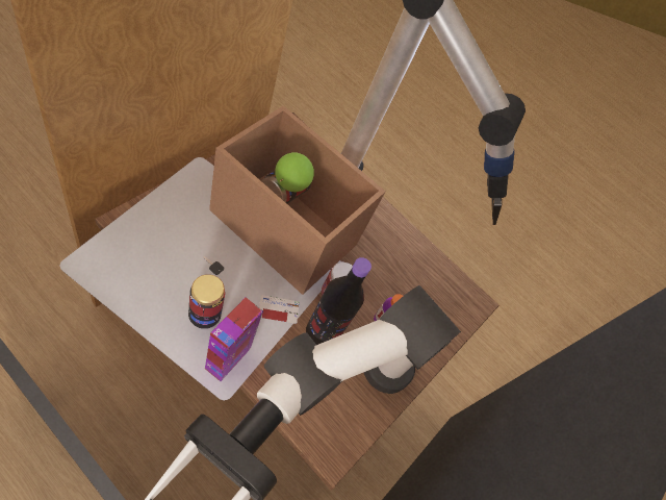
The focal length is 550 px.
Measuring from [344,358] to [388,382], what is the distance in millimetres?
373

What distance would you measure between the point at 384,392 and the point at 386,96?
1.987 feet

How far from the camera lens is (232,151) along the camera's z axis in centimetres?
114.1

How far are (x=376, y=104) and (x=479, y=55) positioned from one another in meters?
0.231

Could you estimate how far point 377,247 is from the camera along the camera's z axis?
134.7 cm

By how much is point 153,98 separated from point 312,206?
0.435 metres

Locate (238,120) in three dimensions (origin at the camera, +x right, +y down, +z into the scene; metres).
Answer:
(-0.263, -0.361, 1.520)

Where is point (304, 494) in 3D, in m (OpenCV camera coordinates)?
(-0.083, 0.706, 1.578)

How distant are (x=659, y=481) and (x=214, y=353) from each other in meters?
0.699

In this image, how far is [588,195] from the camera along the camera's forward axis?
2.557 metres

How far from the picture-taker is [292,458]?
162.1 centimetres

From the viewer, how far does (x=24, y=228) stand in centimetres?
178.0

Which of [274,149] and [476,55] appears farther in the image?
[274,149]

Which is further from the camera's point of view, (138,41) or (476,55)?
(138,41)

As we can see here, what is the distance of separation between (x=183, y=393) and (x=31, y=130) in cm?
112.9

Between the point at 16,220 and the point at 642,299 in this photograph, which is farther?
the point at 642,299

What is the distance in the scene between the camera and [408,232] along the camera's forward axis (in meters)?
1.395

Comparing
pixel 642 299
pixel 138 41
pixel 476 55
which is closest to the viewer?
pixel 476 55

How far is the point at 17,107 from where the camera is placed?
6.604 ft

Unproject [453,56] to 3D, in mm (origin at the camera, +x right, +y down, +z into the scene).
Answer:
(207, -333, 940)

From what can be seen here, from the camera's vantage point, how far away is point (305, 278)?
3.848 ft

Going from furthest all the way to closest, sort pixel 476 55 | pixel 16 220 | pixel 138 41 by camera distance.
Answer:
pixel 16 220
pixel 138 41
pixel 476 55

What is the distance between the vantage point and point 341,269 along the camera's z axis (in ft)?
3.839
